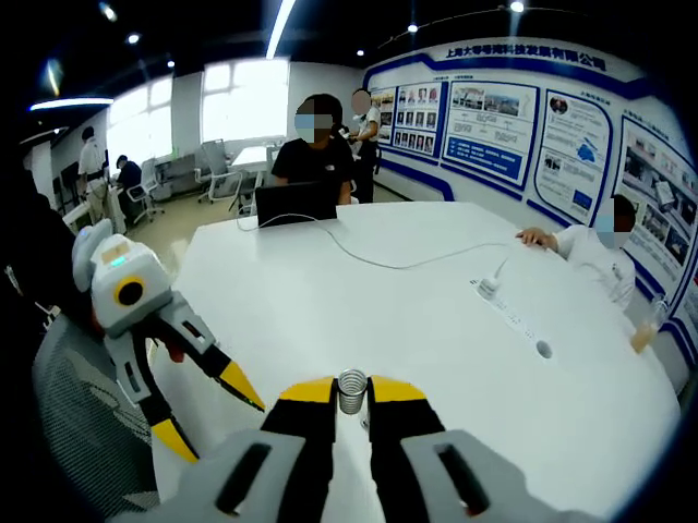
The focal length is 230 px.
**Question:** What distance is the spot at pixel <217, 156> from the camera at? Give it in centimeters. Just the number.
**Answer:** 189

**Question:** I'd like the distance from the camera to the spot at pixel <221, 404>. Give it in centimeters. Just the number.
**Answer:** 20

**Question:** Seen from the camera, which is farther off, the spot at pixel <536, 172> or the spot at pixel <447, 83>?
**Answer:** spot at pixel <447, 83>

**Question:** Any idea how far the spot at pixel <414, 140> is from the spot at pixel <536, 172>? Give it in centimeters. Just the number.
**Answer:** 190

